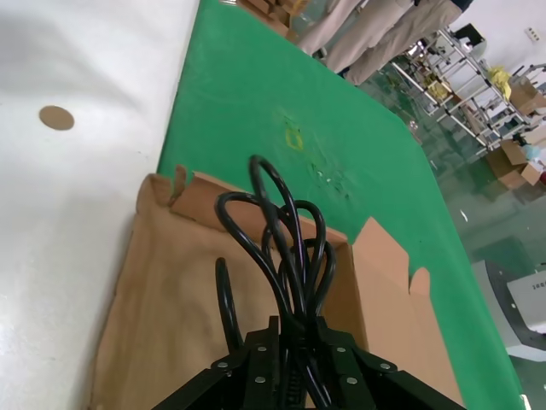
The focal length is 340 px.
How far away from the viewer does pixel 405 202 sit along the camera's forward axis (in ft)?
1.984

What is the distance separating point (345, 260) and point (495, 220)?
3912 millimetres

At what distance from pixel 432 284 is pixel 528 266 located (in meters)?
3.695

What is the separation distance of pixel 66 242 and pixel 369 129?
1.916ft

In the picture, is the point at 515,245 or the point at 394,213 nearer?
the point at 394,213

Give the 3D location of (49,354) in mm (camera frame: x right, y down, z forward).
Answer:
(-137, 90, 201)

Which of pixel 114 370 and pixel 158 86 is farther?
pixel 158 86

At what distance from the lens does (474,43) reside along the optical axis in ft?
12.105

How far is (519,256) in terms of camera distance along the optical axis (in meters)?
3.366

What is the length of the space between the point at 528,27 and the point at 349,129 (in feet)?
17.051

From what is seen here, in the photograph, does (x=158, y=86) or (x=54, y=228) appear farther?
(x=158, y=86)

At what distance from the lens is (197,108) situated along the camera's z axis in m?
0.393

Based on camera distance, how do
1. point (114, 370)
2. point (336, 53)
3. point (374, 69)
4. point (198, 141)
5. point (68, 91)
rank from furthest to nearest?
point (374, 69) > point (336, 53) > point (198, 141) > point (68, 91) > point (114, 370)

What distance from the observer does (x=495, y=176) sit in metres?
4.541

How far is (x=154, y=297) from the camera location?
0.816 ft

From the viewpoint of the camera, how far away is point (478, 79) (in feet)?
13.851

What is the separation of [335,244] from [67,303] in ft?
0.783

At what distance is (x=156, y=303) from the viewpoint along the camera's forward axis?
0.812ft

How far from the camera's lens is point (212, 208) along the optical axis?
293 mm

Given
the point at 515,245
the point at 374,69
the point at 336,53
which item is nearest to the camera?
the point at 336,53

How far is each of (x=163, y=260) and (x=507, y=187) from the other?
542.1cm

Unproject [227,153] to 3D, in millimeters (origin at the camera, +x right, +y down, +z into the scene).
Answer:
(-55, -62, 386)

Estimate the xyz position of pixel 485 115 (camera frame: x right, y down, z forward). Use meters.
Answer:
(2.923, -1.269, 4.603)
